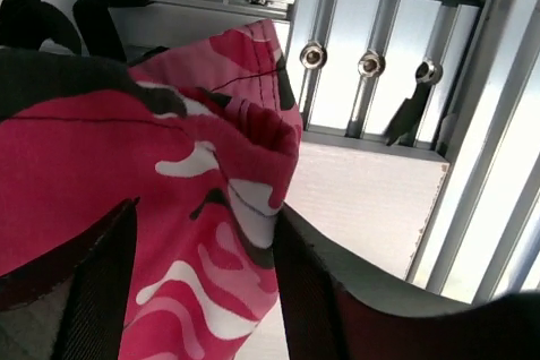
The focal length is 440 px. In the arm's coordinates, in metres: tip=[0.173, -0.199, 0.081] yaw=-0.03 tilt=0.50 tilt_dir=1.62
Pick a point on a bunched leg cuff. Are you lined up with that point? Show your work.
Bunched leg cuff: at (242, 146)
Going straight down, the gripper lands at: (202, 199)
Error right in the image ≈ 0.013 m
Error up in the image ≈ 0.021 m
Image right, in the arm's axes = (cos(yaw), sin(yaw)) = (cos(-0.03), sin(-0.03)) = (1.000, -0.030)
Image up, in the arm's axes = (-sin(yaw), cos(yaw)) = (0.030, 1.000)
Move = error right · image right + error up · image up = 0.013 · (1.000, -0.030) + 0.021 · (0.030, 1.000) = (0.014, 0.021) m
Target = tip + move = (0.173, -0.199) + (0.014, 0.021) = (0.187, -0.178) m
Length of the move = √(0.014² + 0.021²) = 0.025 m
Lined up (within 0.02 m)? 0.025 ≥ 0.02, so no
